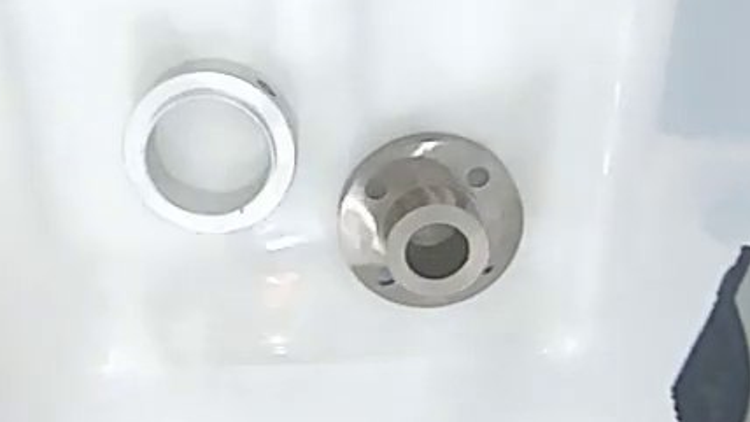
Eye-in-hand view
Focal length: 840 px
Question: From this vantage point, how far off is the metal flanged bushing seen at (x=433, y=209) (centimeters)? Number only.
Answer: 23.6

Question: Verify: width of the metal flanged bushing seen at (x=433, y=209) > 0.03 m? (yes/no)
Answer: yes

